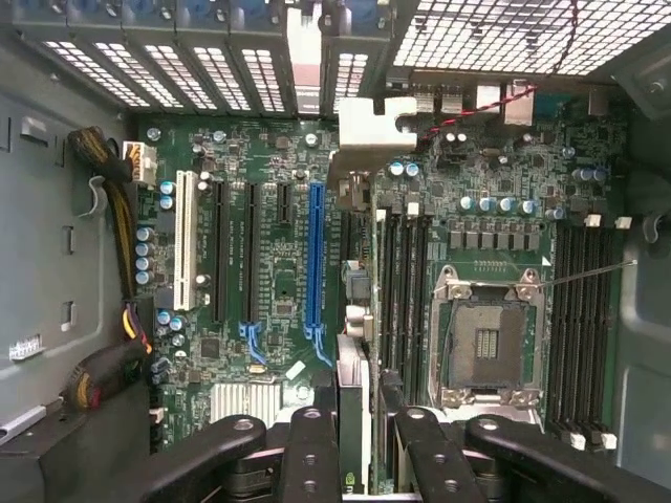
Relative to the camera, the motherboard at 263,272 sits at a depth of 27 cm.
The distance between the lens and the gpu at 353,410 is 13 cm.
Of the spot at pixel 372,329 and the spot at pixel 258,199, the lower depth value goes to the spot at pixel 372,329.
